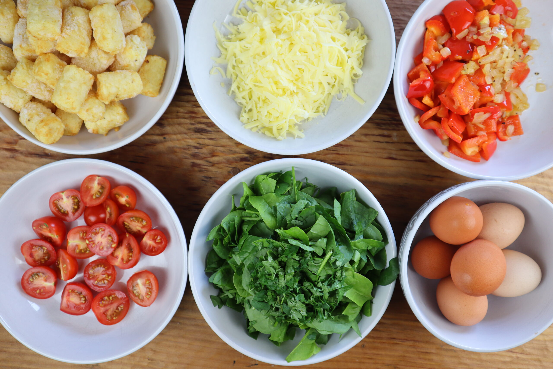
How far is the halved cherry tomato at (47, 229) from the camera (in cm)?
76.8
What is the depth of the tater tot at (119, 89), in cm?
72.7
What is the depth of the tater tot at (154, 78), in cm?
74.2
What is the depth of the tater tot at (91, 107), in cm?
73.6
